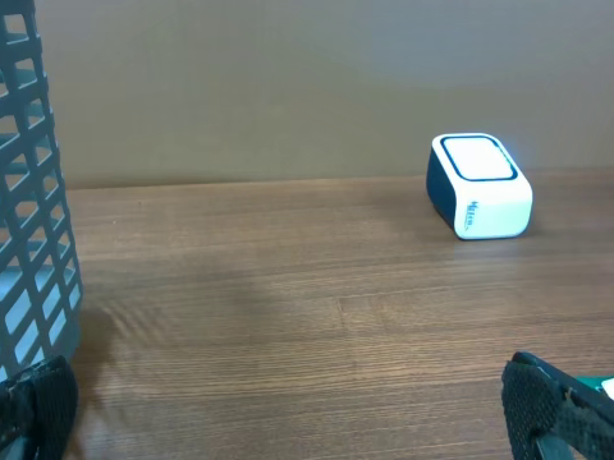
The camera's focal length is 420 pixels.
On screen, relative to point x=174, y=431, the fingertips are higher.
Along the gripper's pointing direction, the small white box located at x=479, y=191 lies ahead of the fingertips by 35.1 centimeters.
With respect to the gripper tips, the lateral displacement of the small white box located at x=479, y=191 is 20.1 centimeters right.
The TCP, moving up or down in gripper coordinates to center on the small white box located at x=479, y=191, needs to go 8.6 centimeters down.
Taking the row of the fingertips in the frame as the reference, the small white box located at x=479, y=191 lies above it.
